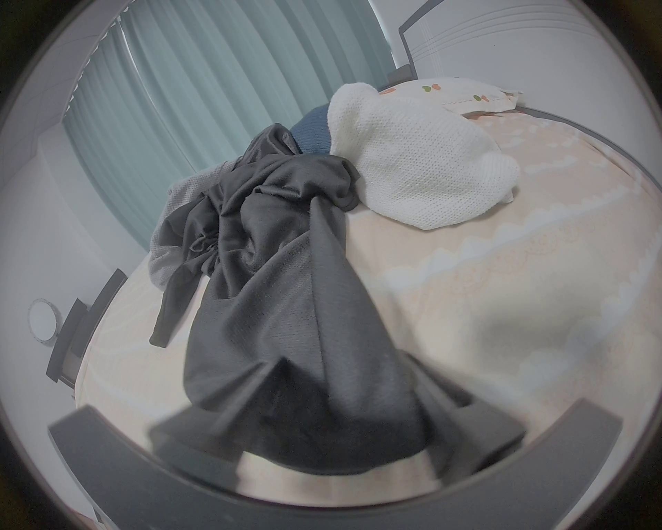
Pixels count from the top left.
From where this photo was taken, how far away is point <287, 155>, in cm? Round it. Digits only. 19
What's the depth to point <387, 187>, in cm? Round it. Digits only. 12
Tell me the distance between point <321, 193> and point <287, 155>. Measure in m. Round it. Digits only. 0.10
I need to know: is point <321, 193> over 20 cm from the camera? No
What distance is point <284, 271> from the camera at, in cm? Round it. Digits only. 12
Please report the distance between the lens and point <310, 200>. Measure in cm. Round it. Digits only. 14
